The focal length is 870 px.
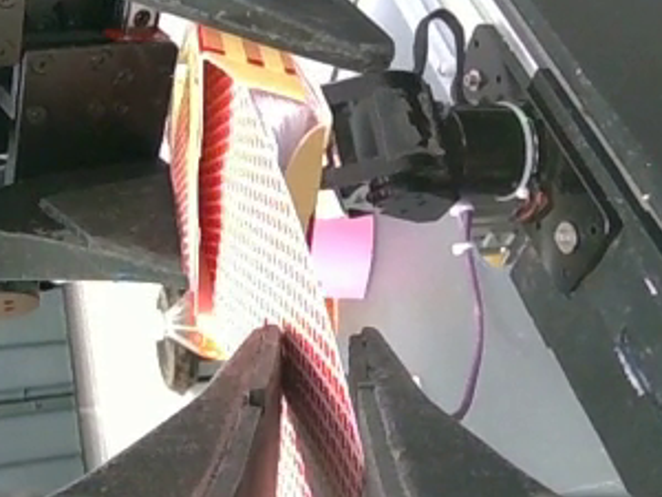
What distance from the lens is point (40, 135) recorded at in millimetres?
237

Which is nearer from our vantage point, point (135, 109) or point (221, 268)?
point (221, 268)

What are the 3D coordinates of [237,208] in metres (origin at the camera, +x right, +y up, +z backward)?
(-0.019, 0.008, -0.175)

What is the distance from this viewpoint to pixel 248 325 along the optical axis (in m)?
0.171

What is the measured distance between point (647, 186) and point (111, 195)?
33.6 centimetres

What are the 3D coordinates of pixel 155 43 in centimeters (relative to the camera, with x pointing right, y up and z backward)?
(-5.0, 5.9, -24.5)

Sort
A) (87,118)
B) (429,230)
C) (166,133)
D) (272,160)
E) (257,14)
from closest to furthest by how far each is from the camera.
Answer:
(272,160)
(257,14)
(87,118)
(166,133)
(429,230)

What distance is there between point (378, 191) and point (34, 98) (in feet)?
0.989

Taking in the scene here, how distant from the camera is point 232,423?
0.320ft

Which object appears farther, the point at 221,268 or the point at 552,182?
the point at 552,182

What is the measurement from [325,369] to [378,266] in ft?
2.323

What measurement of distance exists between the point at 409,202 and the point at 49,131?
312 mm

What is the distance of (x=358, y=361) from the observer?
12.2 cm

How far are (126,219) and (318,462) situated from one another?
123 millimetres

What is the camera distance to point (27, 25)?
223mm

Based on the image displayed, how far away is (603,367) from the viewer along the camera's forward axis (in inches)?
20.71

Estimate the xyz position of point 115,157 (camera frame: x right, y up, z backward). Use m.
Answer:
(-0.064, 0.027, -0.256)

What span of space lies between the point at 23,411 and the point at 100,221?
94.86 inches

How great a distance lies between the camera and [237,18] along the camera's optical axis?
0.187 meters

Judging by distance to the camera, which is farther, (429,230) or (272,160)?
(429,230)

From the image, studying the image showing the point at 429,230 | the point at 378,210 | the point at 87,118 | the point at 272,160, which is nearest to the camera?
the point at 272,160

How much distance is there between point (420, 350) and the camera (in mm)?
764

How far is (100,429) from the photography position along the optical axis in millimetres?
2427
